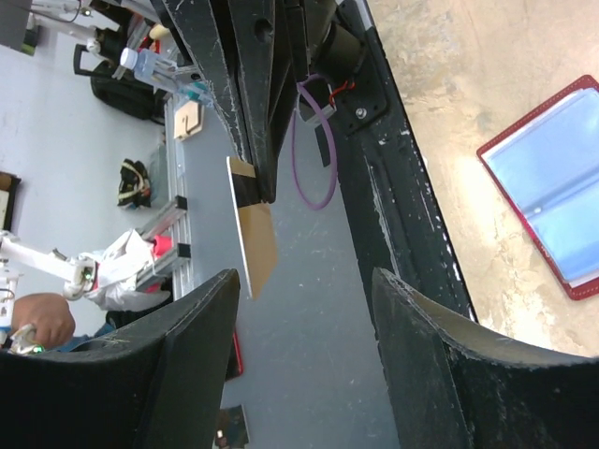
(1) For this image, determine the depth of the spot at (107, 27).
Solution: 145.5 cm.
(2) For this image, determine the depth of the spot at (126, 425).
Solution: 6.2 cm.
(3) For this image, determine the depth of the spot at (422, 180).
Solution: 39.7 cm.
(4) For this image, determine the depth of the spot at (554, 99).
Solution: 31.5 cm.
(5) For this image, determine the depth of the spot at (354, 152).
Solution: 46.7 cm.
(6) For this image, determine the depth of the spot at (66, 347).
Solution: 83.8 cm.
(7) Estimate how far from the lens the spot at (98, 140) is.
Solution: 251.2 cm.
